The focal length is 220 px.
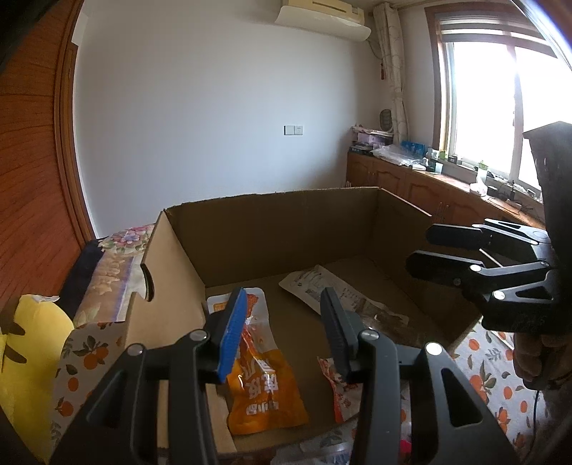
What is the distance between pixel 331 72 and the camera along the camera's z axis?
5.174 feet

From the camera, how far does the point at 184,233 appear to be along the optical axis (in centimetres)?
24.5

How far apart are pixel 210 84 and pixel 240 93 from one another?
0.262 meters

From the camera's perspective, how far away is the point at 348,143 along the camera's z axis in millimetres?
1982

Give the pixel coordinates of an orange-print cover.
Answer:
(486, 361)

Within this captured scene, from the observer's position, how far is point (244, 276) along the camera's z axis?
0.300m

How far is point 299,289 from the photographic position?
0.274 meters

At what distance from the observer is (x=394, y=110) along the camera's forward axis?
1.575 metres

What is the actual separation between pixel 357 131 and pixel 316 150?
1.517 feet

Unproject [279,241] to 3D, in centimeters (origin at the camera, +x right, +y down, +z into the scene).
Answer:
(-0.6, 0.7, 29.4)

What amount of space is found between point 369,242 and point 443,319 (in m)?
0.174

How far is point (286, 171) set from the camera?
192.3 centimetres

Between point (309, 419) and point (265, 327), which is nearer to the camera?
point (309, 419)

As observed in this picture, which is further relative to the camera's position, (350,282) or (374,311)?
(350,282)

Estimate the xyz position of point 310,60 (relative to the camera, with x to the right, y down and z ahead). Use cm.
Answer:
(23.3, -156.2, 147.5)

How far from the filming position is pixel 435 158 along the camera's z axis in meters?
1.377

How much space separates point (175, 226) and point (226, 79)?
1.701 meters

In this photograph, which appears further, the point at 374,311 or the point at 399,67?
the point at 399,67
